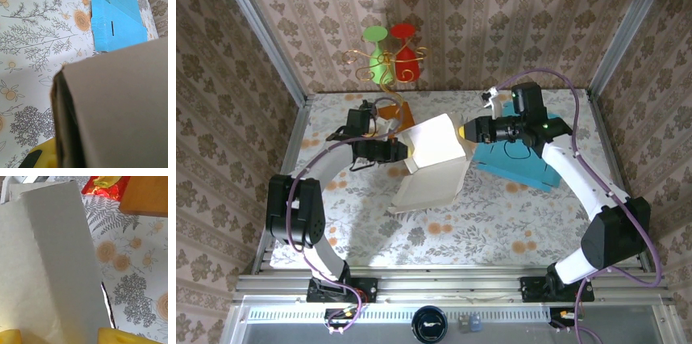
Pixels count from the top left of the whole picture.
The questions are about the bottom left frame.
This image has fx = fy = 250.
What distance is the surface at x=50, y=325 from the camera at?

8.6 cm.

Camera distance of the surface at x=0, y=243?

8.0 cm.

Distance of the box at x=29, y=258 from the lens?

7.8 cm.

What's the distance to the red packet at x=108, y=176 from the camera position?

48.2 cm.

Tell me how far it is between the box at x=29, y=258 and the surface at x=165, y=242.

34.1 cm.

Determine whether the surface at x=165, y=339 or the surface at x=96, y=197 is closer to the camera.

The surface at x=165, y=339.

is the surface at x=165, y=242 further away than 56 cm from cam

No.

